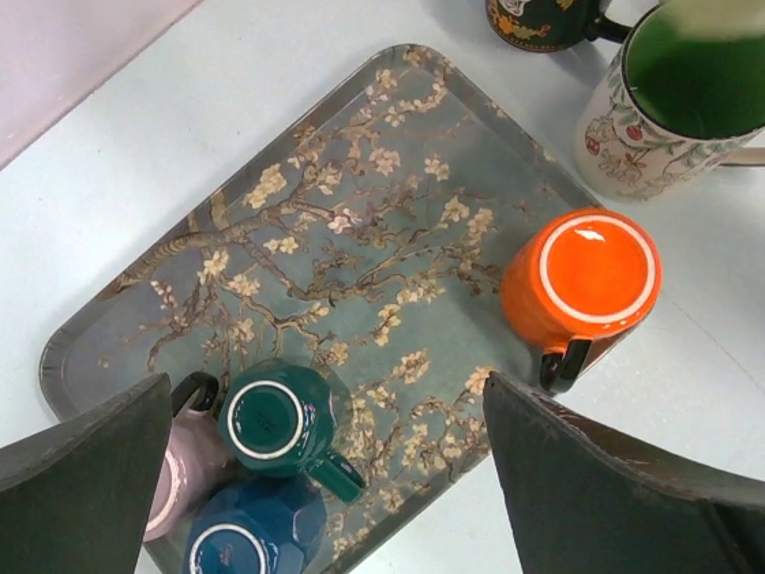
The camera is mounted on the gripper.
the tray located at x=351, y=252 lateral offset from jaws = right: 0.7 inches
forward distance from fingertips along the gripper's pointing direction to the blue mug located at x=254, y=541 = 0.7 inches
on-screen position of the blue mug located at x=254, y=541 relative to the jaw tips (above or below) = below
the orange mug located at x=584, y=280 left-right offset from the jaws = right: 6.4 inches
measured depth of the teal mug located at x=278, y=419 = 12.7 inches
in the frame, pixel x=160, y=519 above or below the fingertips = below
